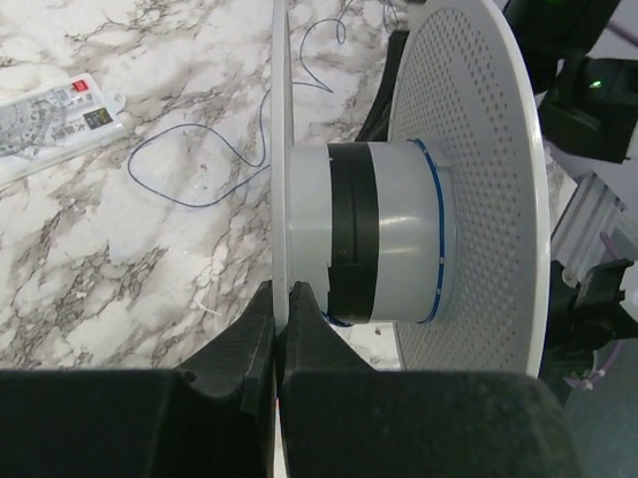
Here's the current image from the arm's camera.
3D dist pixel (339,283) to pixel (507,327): 2.4 inches
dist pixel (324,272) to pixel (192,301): 13.0 inches
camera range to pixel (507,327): 5.0 inches
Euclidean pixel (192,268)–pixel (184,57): 10.3 inches
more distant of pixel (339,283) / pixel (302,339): Pixel (339,283)
